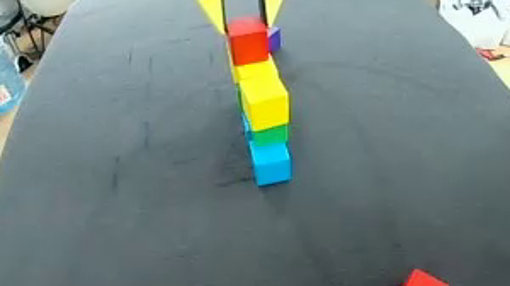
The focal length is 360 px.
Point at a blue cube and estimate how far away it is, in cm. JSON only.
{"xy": [271, 160], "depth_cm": 30.1}
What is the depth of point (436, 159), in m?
0.333
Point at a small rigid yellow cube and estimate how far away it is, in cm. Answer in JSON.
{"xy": [264, 94], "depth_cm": 25.9}
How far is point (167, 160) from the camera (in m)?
0.345
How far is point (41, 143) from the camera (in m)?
0.373
